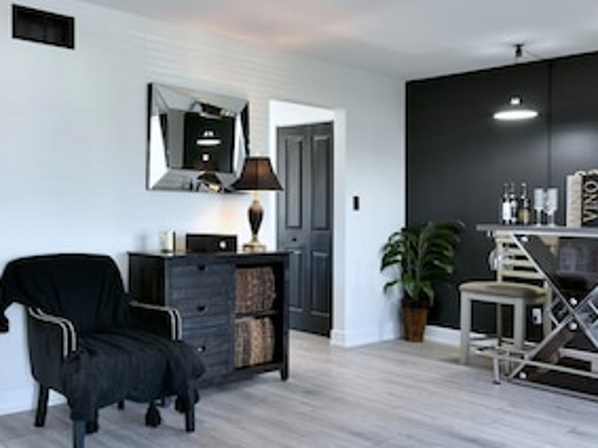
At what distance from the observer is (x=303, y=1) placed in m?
4.07

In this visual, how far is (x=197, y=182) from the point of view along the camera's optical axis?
460 cm

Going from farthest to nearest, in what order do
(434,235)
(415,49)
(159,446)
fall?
(434,235) → (415,49) → (159,446)

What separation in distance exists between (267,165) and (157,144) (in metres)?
0.86

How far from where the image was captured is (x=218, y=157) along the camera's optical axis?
15.5 ft

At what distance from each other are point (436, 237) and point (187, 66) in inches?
117

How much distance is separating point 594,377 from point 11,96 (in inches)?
162

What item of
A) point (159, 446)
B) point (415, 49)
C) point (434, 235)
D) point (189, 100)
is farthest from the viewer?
point (434, 235)

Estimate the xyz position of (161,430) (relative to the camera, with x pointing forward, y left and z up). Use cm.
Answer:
(346, 76, -114)

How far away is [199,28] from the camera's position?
4.60m

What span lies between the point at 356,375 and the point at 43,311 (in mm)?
2498

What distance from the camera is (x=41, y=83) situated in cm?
366

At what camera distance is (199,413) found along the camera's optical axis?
149 inches

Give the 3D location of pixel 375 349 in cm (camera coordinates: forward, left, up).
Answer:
(595, -63, -112)

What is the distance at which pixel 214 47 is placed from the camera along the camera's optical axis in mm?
4763

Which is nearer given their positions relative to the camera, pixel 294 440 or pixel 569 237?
pixel 294 440

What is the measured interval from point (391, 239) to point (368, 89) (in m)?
1.45

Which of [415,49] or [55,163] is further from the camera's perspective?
[415,49]

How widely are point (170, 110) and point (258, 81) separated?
101 cm

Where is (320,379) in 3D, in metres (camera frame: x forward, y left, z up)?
(4.78, -0.13, -1.13)

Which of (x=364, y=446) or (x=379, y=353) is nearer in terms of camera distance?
(x=364, y=446)

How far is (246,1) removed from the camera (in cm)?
402

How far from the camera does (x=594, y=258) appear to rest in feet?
14.9
